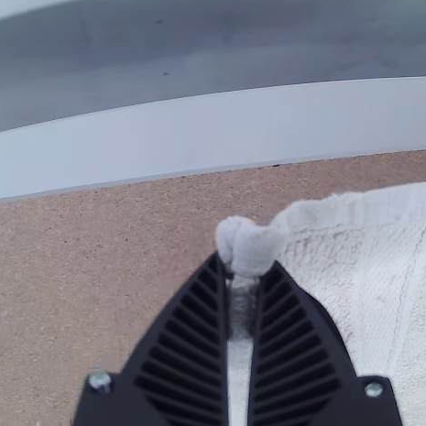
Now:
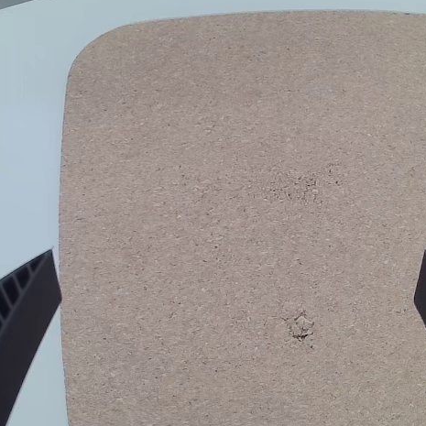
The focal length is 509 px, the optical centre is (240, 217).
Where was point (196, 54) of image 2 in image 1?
[34, 250]
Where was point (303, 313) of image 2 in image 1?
out of view
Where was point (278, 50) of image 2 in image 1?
[115, 243]
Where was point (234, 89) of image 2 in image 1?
[72, 295]
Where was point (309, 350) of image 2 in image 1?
out of view
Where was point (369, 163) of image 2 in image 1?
hidden
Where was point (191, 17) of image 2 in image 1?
[27, 198]
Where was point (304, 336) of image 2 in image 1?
out of view
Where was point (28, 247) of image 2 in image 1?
out of view
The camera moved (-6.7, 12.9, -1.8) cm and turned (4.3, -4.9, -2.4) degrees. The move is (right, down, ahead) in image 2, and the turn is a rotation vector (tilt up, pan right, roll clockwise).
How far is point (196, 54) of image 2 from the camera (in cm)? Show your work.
In image 1: (34, 250)
Lens distortion: too large to triangulate
Estimated depth ≈ 28.3 cm
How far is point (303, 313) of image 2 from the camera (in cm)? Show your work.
In image 1: out of view, so can't triangulate
Estimated depth ≈ 24.1 cm
